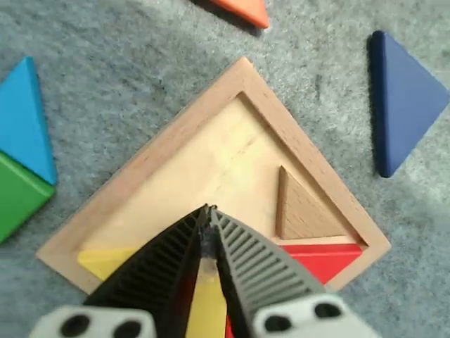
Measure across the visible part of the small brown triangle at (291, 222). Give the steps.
True size ≈ 2.5 cm
Opposite edges: (279, 236), (314, 198)
Size in pixels = sqrt((314 - 279)^2 + (236 - 198)^2) = 52 px
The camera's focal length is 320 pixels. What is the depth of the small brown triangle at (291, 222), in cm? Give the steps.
Distance from the camera = focal length * true size / size in pixels = 320 * 2.5 / 52 = 15.4 cm
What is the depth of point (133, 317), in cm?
7.2
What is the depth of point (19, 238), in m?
0.140
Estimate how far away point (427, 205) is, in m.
0.169
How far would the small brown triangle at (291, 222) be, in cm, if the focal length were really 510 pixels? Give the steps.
Distance from the camera = focal length * true size / size in pixels = 510 * 2.5 / 52 = 24.5 cm
